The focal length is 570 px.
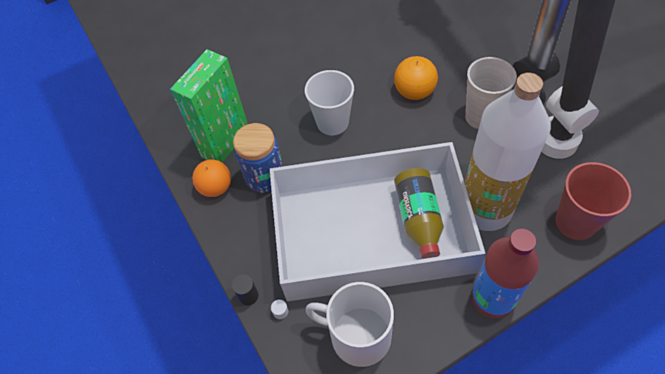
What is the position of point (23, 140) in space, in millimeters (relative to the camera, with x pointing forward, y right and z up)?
(2089, -1131, 170)

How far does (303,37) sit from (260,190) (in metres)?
0.377

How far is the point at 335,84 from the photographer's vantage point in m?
1.021

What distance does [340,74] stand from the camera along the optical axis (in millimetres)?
998

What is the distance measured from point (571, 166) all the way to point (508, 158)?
29.3cm

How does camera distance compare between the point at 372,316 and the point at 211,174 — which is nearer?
the point at 372,316

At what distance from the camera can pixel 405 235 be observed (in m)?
0.930

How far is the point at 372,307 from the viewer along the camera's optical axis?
0.855 metres

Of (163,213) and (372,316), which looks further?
(163,213)

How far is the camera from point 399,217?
948mm

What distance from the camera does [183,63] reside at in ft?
3.811

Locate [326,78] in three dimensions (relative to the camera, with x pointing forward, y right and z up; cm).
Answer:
(101.1, -1.0, 19.2)

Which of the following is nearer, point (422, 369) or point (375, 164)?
point (422, 369)

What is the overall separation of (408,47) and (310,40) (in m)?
0.200

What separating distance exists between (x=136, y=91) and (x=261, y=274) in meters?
0.479

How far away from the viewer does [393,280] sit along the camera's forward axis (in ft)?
2.867

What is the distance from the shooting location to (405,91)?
3.406 ft
